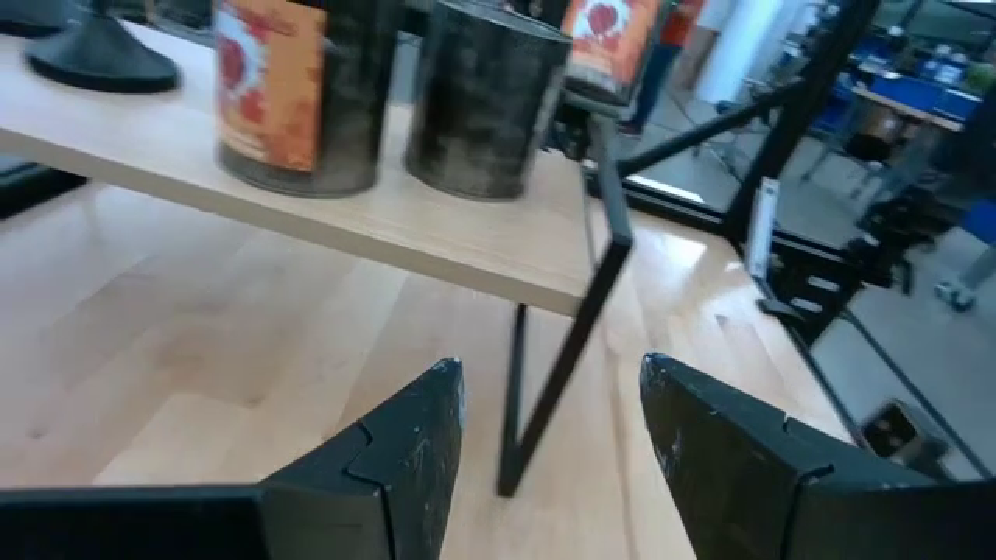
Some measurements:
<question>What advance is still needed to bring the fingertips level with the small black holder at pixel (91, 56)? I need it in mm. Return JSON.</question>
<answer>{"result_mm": 183}</answer>
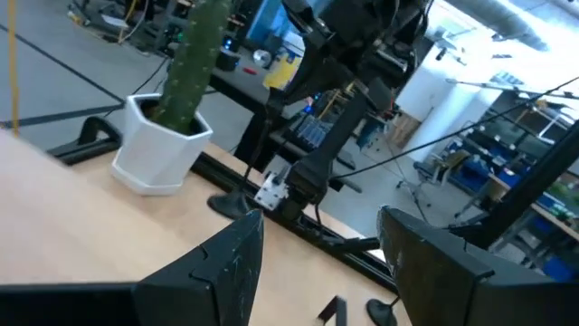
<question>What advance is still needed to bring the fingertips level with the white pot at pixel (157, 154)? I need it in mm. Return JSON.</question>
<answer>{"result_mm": 351}</answer>
